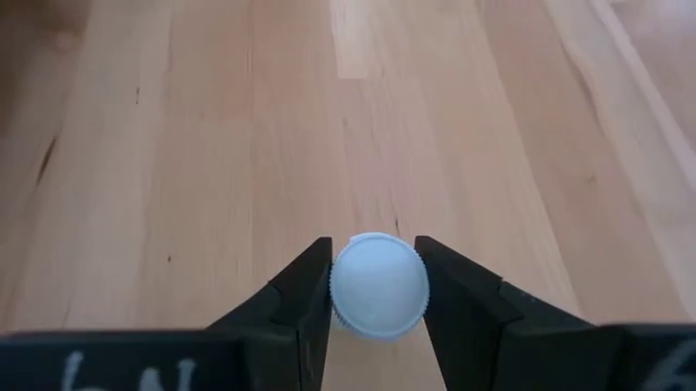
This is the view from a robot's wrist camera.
How much distance separates the camera from the spot at pixel (69, 310)?
=> About 143 mm.
Range to the spot at pixel (101, 68)?
=> About 191 mm.
What's the range from the camera to the spot at pixel (161, 115)?
=> About 182 mm.
For this image, determine the depth of the spot at pixel (122, 152).
=> About 172 mm.
